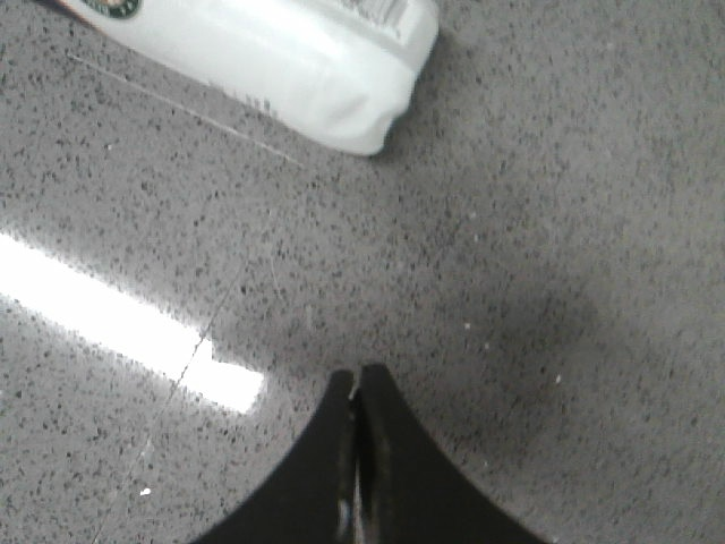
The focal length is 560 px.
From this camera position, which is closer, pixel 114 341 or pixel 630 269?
pixel 114 341

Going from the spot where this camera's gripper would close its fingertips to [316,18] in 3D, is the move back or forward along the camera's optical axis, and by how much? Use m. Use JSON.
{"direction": "forward", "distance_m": 0.082}

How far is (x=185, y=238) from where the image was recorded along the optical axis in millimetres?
260

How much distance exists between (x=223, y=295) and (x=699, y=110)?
0.260 meters

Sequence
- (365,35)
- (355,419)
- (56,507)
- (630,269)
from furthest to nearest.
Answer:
(630,269)
(56,507)
(365,35)
(355,419)

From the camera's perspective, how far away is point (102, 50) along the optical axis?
0.852 feet

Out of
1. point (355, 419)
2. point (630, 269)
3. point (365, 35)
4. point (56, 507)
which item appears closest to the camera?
point (355, 419)

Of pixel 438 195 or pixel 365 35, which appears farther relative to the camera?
pixel 438 195

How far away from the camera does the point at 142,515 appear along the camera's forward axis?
25.2cm

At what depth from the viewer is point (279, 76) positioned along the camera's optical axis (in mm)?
208

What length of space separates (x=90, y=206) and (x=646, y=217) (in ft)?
0.888

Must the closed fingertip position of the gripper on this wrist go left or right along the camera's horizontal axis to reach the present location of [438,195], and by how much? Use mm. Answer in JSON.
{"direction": "right", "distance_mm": 36}

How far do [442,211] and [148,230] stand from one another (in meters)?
0.139

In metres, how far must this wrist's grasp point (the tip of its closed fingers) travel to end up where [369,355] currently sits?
0.152

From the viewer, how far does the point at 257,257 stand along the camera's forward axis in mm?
263

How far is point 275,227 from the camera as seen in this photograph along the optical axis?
0.870 feet

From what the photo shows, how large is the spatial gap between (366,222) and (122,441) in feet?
0.489

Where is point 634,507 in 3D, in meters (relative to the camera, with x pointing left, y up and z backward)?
(-0.136, -0.123, -0.278)

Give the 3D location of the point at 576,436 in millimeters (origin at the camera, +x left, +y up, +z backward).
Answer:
(-107, -87, -277)

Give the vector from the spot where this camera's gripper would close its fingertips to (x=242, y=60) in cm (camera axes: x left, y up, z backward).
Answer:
(4.6, 10.6, -9.2)

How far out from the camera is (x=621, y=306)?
0.927 ft

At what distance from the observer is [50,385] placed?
0.250 m

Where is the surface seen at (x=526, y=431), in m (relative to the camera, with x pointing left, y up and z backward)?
(-0.082, -0.084, -0.274)

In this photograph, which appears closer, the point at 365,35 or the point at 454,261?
the point at 365,35

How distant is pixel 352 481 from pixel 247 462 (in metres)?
0.187

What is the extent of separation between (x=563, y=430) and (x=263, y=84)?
21.3 centimetres

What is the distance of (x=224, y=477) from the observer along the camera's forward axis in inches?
10.12
